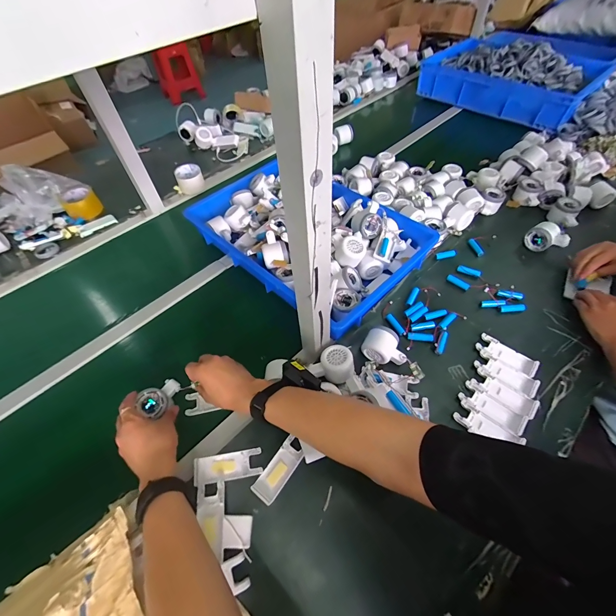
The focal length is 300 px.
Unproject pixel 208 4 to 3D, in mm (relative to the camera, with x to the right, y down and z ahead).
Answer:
(-63, -193, 191)

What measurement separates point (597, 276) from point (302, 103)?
0.759 metres

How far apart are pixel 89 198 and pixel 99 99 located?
0.368 metres

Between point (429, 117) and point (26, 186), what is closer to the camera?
point (26, 186)

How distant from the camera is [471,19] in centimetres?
184.8

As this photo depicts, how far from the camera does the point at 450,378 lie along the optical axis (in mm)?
574

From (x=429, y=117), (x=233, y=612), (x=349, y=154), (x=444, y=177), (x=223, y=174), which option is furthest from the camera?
(x=429, y=117)

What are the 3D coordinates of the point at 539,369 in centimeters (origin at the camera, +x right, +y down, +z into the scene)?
(43.1, 11.5, 56.0)

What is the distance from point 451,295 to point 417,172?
0.451m

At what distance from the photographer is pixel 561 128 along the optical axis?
3.552ft

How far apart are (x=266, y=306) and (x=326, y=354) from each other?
231 mm

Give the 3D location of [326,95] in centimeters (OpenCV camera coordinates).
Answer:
(1.5, -17.5, 24.7)

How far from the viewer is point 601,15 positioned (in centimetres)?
153.0

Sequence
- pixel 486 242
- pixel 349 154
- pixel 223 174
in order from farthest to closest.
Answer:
1. pixel 349 154
2. pixel 223 174
3. pixel 486 242

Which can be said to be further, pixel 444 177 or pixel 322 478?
pixel 444 177

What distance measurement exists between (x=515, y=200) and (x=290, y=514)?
98.0 centimetres

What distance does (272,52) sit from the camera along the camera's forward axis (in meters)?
0.223

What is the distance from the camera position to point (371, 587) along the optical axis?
1.367 feet

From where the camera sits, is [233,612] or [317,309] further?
[317,309]

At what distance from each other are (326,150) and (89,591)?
512mm

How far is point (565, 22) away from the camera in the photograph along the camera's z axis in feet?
5.398

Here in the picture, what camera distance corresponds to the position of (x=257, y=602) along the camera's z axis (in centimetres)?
40.5

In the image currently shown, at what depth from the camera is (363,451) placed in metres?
0.344
